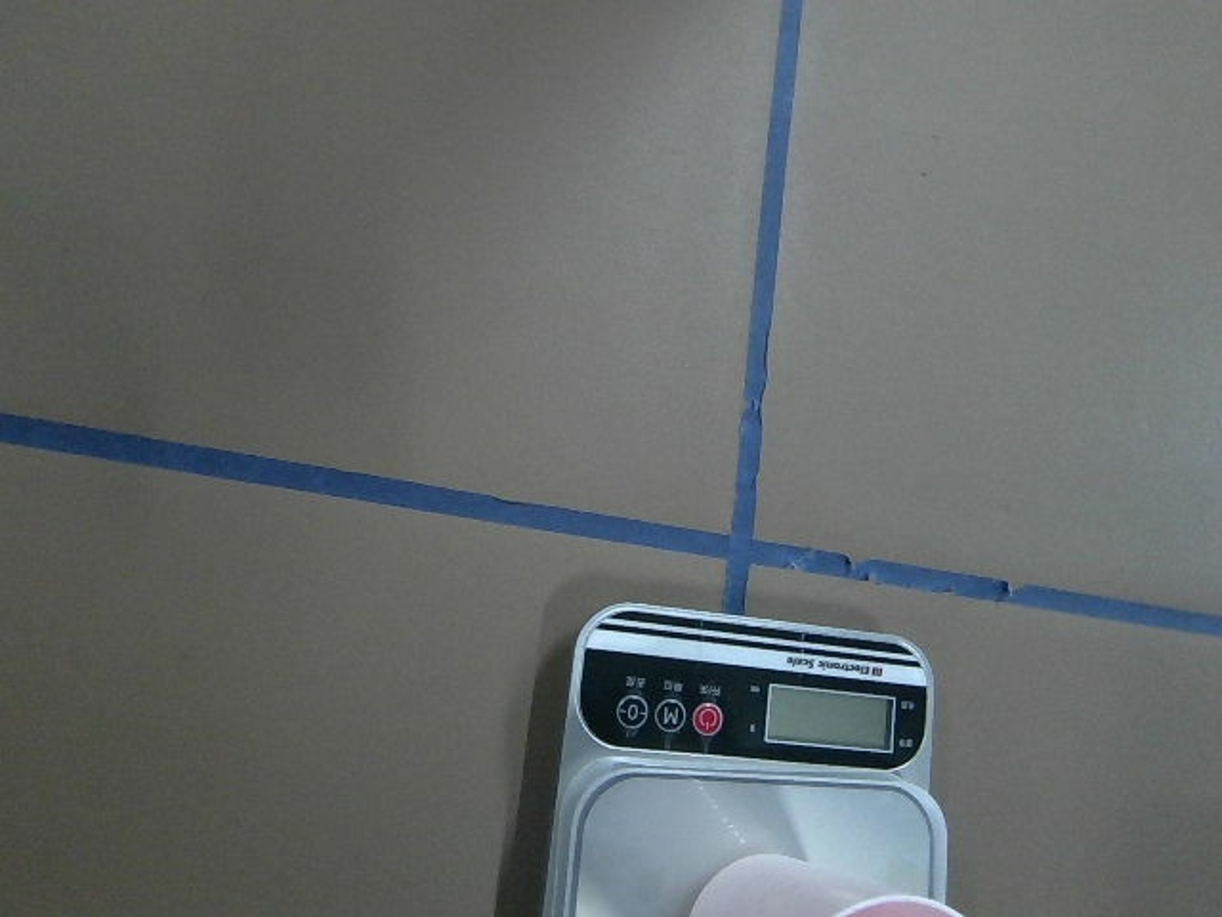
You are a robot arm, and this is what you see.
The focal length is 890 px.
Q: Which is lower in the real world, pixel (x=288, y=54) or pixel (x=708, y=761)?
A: It's pixel (x=288, y=54).
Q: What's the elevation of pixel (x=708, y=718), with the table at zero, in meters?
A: Its height is 0.020 m.
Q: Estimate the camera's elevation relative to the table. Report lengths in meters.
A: It's 0.340 m up.
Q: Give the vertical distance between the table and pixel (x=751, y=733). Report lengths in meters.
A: It's 0.021 m up.
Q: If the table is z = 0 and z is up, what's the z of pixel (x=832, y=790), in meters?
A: Its height is 0.035 m.
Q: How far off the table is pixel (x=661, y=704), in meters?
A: Its height is 0.020 m.
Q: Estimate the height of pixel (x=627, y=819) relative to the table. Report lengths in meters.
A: It's 0.034 m up.
